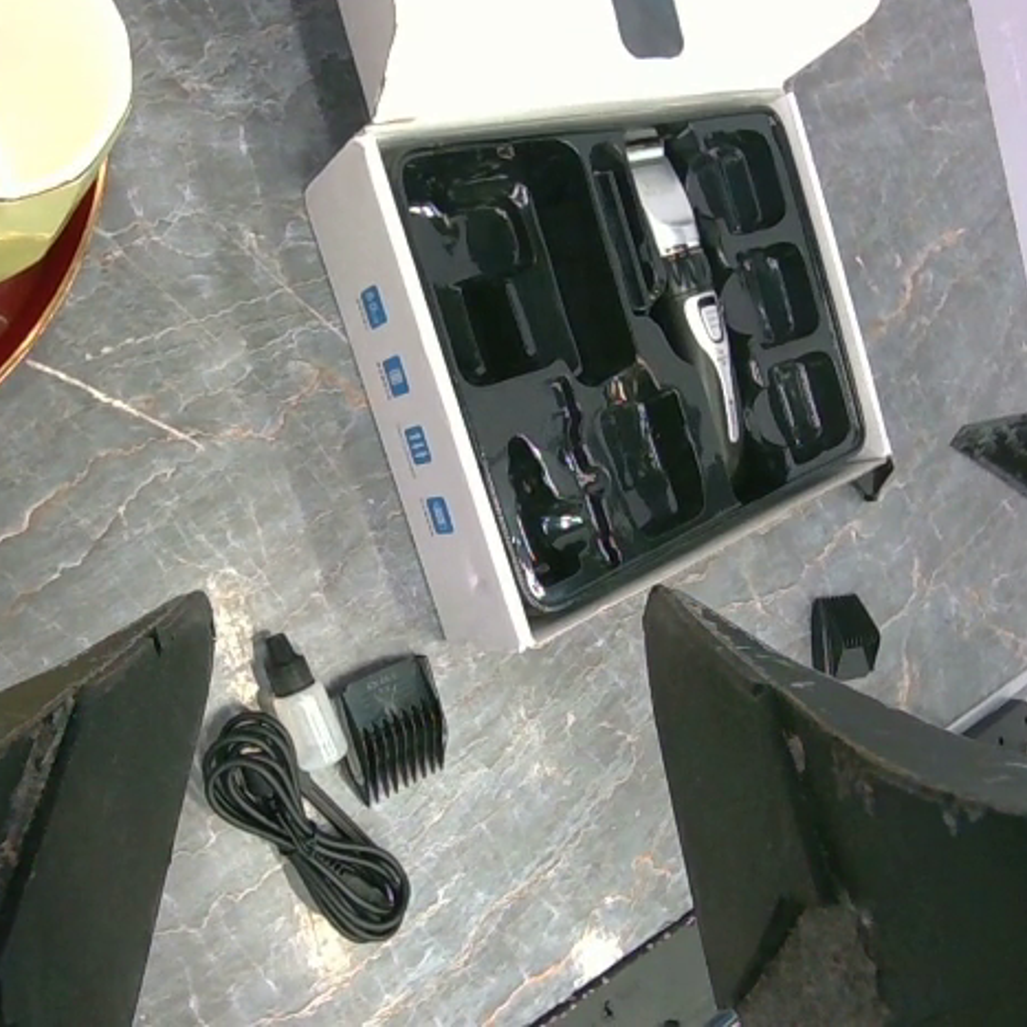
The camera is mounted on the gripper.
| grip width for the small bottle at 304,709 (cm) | 2 |
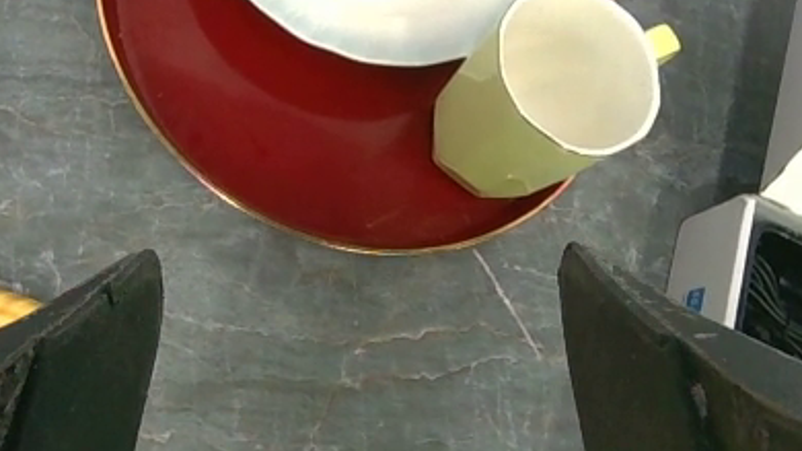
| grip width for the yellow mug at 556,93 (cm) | 8 |
